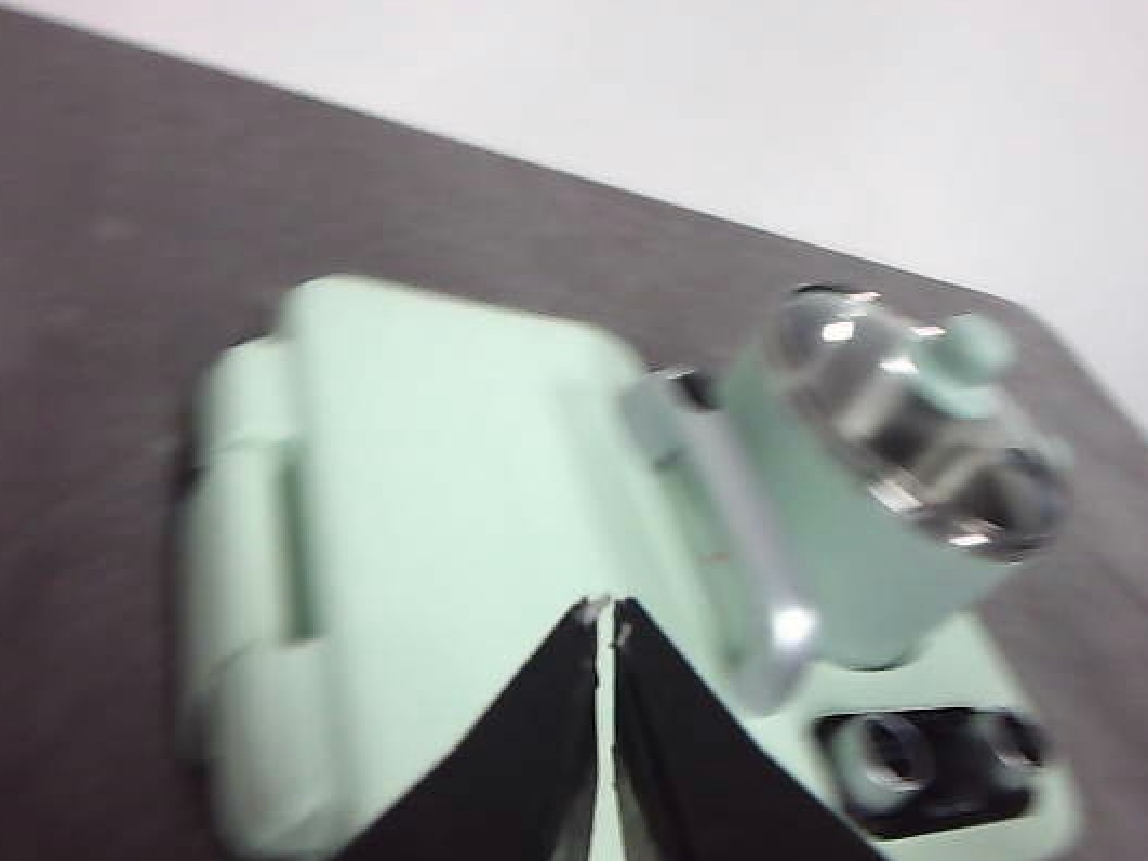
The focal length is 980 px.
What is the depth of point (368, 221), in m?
0.60
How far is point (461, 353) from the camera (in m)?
0.40
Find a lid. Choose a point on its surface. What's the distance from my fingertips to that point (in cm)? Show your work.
Where the fingertips would meet: at (614, 632), depth ≈ 12.3 cm
Lid: at (900, 394), depth ≈ 42.2 cm
Forward = object depth - fingertip depth = 42.2 - 12.3 = 29.9 cm
Right of the fingertips ≈ 12.5 cm
Down from the fingertips ≈ -3.1 cm
Straight-line distance = √(forward² + right² + down²) = √(29.9² + 12.5² + (-3.1)²) = 32.6 cm
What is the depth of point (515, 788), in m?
0.08
